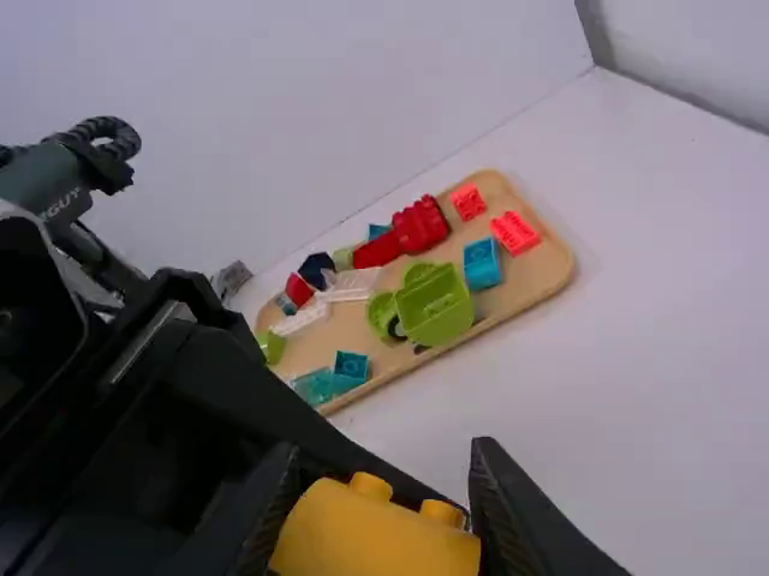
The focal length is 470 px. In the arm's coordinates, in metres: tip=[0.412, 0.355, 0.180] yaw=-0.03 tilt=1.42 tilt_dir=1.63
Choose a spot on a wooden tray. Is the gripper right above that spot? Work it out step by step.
Wooden tray: pixel (537, 270)
Spot straight below the gripper: (423, 499)
Error right in the image ≈ 0.041 m
Error up in the image ≈ 0.306 m
Image right, in the arm's axes = (cos(yaw), sin(yaw)) = (cos(-0.03), sin(-0.03)) = (1.000, -0.030)
Image up, in the arm's axes = (-sin(yaw), cos(yaw)) = (0.030, 1.000)
Move = error right * image right + error up * image up = 0.041 * (1.000, -0.030) + 0.306 * (0.030, 1.000) = (0.050, 0.305) m
New position = tip + move = (0.412, 0.355) + (0.050, 0.305) = (0.462, 0.660) m
Length of the move = sqrt(0.050^2 + 0.305^2) = 0.309 m
Lined up (within 0.02 m)? 0.309 >= 0.02, so no
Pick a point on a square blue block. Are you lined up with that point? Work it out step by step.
Square blue block: pixel (483, 265)
Spot straight below the gripper: (423, 499)
Error right in the image ≈ -0.002 m
Error up in the image ≈ 0.324 m
Image right, in the arm's axes = (cos(yaw), sin(yaw)) = (cos(-0.03), sin(-0.03)) = (1.000, -0.030)
Image up, in the arm's axes = (-sin(yaw), cos(yaw)) = (0.030, 1.000)
Move = error right * image right + error up * image up = -0.002 * (1.000, -0.030) + 0.324 * (0.030, 1.000) = (0.008, 0.324) m
New position = tip + move = (0.412, 0.355) + (0.008, 0.324) = (0.420, 0.679) m
Length of the move = sqrt(0.008^2 + 0.324^2) = 0.324 m
Lined up (within 0.02 m)? 0.324 >= 0.02, so no
